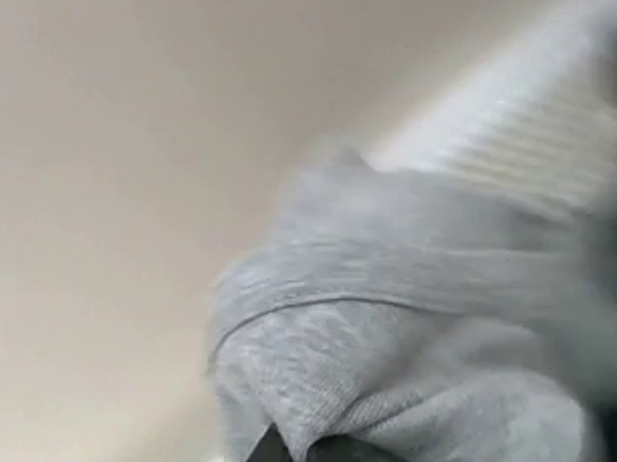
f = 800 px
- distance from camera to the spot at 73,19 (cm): 33.2
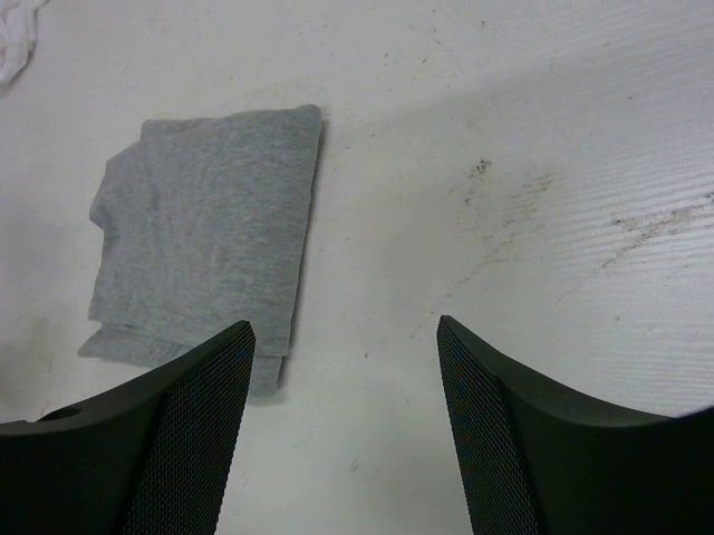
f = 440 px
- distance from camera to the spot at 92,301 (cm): 36.6
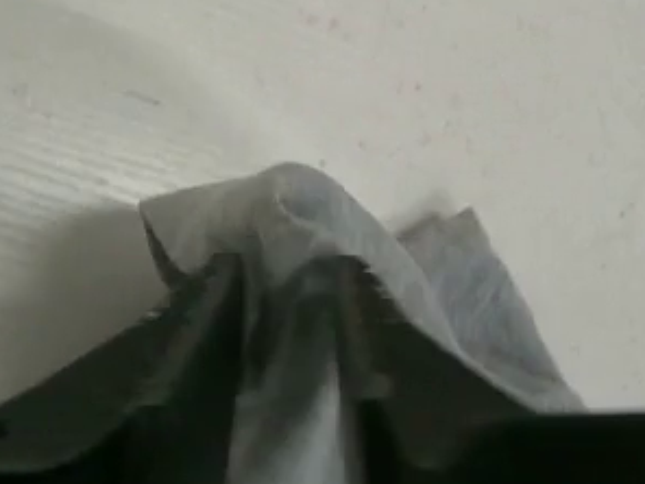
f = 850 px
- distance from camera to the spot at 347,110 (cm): 26.1
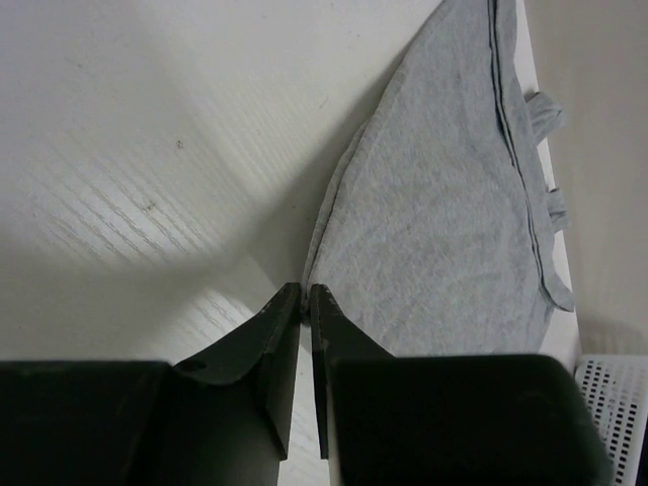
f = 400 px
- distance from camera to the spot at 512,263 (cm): 37.7
